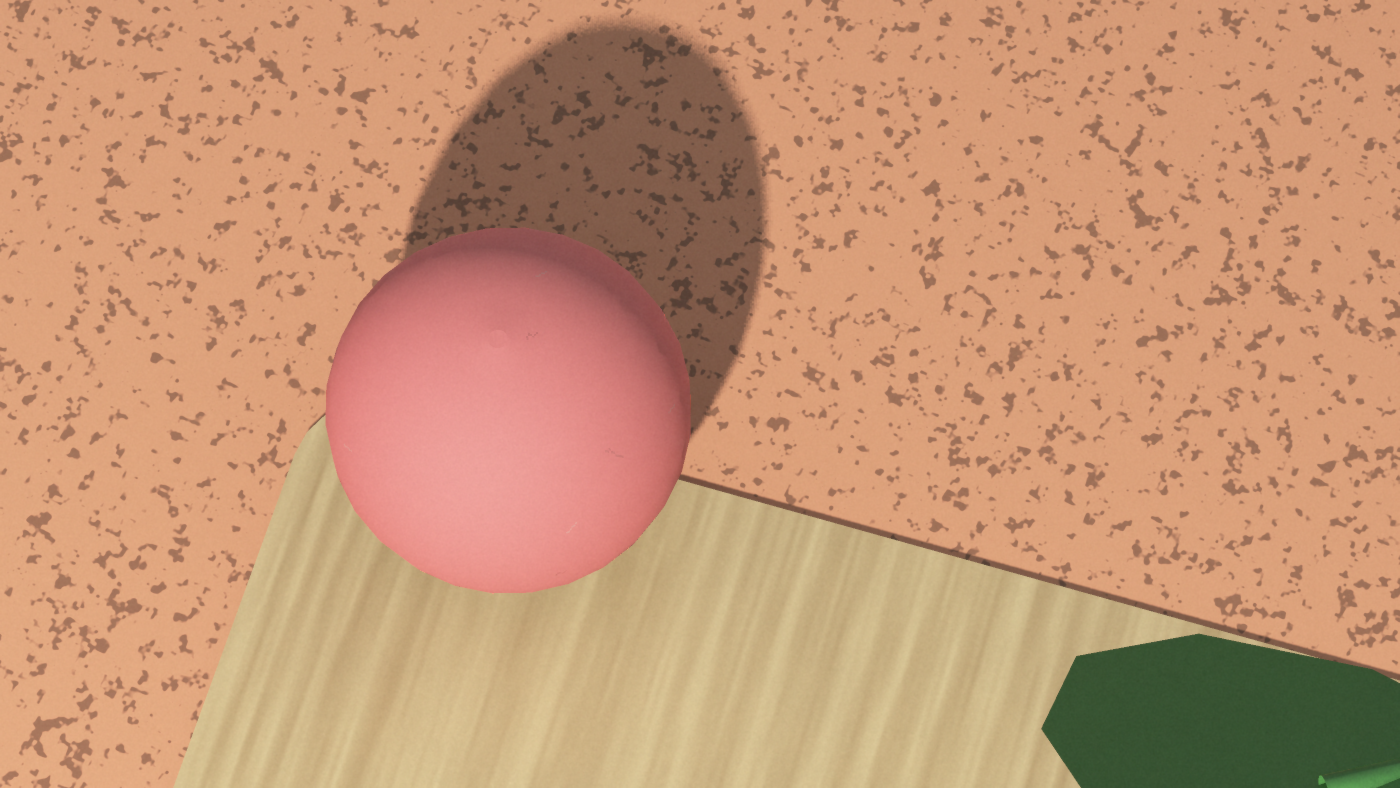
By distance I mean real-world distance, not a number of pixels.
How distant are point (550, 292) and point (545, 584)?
4.7cm

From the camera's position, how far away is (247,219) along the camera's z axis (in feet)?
2.28

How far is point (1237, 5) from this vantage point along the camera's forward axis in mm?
707

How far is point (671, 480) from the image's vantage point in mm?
643

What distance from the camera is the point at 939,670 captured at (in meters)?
0.66

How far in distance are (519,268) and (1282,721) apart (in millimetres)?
228

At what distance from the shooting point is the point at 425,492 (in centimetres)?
62.6

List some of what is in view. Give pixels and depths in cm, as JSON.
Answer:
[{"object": "ball", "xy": [508, 410], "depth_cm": 62.1}]

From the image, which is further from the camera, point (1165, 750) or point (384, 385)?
point (384, 385)

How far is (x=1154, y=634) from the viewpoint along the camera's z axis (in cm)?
66.4

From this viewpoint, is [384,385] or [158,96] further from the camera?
[158,96]

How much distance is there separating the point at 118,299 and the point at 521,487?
0.10 metres

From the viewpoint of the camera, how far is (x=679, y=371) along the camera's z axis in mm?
641

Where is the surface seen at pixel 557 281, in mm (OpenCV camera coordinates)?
(-21, -17, 630)

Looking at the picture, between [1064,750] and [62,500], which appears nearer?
[1064,750]

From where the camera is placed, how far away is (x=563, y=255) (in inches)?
25.03

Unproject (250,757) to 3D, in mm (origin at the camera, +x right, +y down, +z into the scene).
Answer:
(-71, 57, 658)

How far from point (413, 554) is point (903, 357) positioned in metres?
0.10
